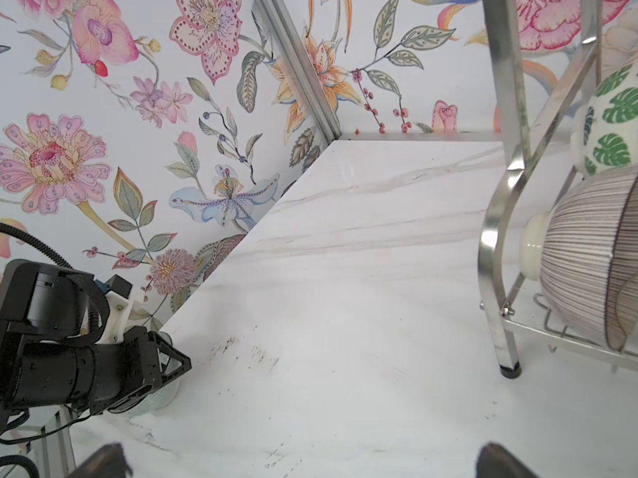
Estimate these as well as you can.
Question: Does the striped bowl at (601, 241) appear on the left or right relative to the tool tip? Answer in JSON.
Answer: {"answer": "right"}

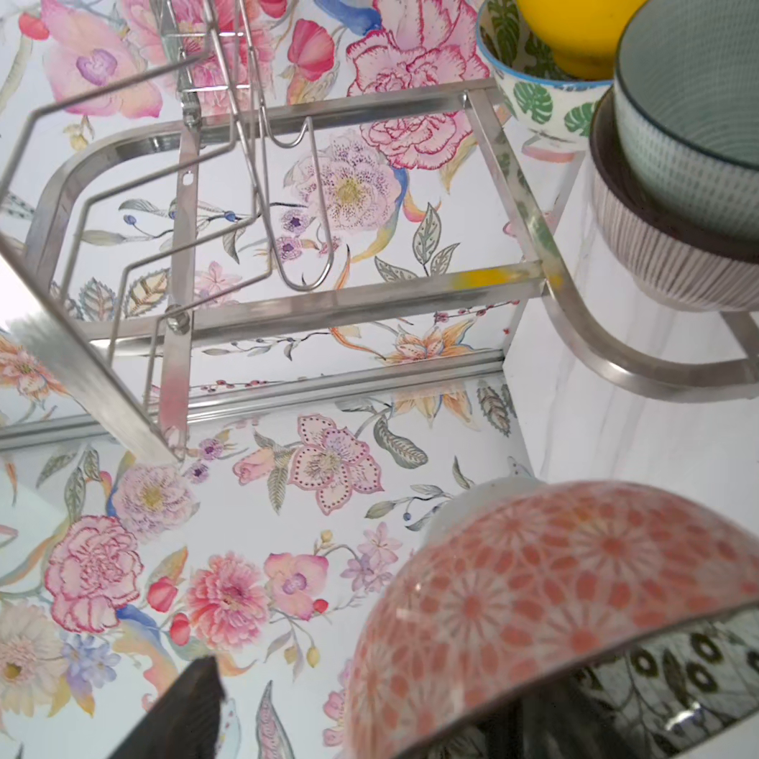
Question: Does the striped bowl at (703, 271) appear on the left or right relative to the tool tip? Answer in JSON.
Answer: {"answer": "right"}

